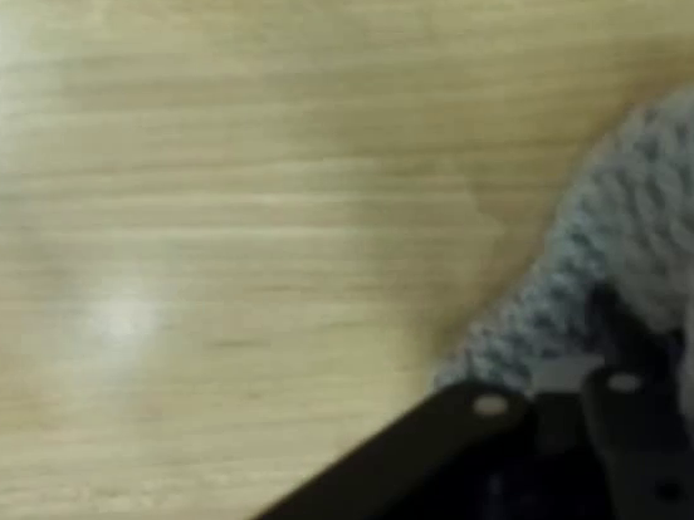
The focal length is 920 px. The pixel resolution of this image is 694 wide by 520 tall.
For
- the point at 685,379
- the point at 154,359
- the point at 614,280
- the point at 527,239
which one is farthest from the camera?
the point at 154,359

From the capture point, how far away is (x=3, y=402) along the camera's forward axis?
7.89 inches

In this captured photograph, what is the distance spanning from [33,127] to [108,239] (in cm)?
2.3

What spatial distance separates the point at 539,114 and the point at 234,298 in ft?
0.221

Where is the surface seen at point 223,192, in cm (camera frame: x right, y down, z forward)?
(-2.1, -1.2, 16.4)

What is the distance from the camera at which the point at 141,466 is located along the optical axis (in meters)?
0.208

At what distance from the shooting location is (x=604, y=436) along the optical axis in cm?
11.0

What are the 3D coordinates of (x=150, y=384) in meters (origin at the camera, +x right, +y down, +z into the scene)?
(-0.038, 0.025, 0.193)

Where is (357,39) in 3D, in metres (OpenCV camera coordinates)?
(0.002, -0.034, 0.144)

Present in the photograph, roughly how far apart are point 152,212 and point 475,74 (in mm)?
62

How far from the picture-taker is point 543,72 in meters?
0.143

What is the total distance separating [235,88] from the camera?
0.499 feet

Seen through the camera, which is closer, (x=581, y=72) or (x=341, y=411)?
(x=581, y=72)

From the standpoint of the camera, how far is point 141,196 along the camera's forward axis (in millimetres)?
167

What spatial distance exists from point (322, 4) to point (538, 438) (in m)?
0.073

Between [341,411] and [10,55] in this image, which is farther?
[341,411]

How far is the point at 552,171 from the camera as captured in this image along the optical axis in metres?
0.153

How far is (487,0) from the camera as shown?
13.8cm

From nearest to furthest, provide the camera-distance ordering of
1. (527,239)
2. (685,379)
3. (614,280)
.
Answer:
(685,379) → (614,280) → (527,239)

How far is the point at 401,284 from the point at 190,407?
2.14 inches

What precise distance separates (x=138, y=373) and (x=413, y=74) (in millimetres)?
85

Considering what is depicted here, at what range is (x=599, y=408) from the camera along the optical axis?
0.384 ft
